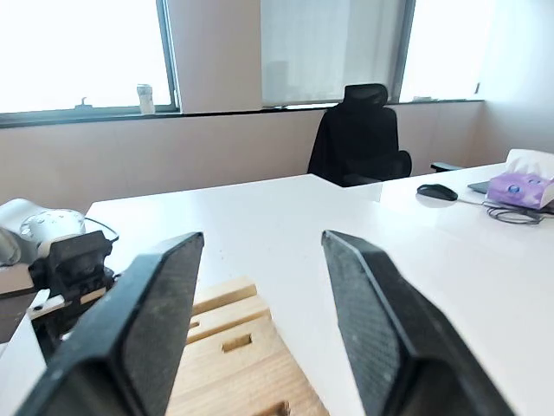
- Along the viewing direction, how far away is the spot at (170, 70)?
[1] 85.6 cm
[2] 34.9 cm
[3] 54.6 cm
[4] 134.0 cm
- [4]
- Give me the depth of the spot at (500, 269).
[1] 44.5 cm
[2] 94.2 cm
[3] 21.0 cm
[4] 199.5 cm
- [1]
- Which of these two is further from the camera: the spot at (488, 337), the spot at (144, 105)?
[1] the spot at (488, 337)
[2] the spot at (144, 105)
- [2]
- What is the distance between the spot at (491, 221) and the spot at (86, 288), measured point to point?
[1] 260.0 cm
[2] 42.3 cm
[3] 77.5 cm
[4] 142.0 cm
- [3]
